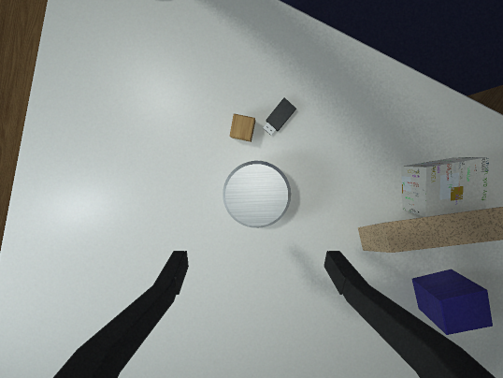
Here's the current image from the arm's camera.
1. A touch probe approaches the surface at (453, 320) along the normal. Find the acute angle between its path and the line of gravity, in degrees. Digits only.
0
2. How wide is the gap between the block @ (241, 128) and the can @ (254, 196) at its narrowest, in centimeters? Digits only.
2.4
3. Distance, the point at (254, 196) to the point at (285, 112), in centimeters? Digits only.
10.9
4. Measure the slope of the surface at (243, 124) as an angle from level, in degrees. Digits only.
0
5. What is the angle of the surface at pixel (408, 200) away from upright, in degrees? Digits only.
0
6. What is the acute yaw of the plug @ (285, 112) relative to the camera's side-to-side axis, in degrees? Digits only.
49
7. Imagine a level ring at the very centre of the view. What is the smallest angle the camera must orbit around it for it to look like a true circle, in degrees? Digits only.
8
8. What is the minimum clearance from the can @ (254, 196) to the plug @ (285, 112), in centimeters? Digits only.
3.3
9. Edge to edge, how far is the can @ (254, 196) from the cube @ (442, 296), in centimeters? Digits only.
20.8
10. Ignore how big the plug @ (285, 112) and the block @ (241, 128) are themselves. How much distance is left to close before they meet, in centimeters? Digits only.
1.1
